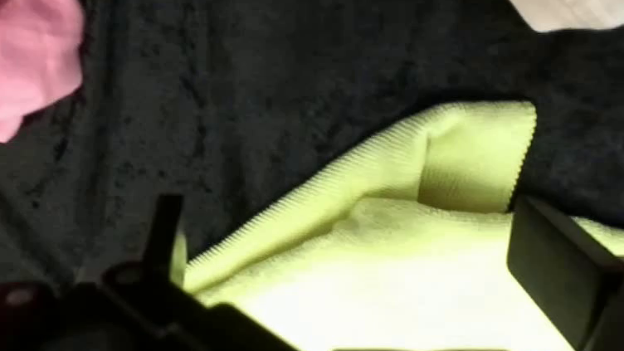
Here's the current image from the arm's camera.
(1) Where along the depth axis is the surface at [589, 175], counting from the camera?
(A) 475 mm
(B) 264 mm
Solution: (B) 264 mm
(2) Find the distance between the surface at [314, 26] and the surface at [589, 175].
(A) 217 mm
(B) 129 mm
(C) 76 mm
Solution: (B) 129 mm
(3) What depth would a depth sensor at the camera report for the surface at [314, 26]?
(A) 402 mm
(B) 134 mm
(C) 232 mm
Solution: (C) 232 mm
